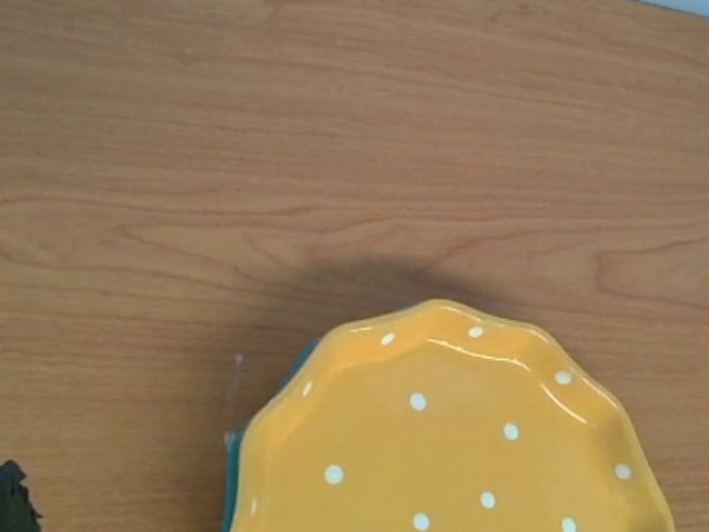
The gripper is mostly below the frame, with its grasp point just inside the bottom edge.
Tell me how far the end effector's fingertips are from the yellow plate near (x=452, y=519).
Roughly 0.22m.

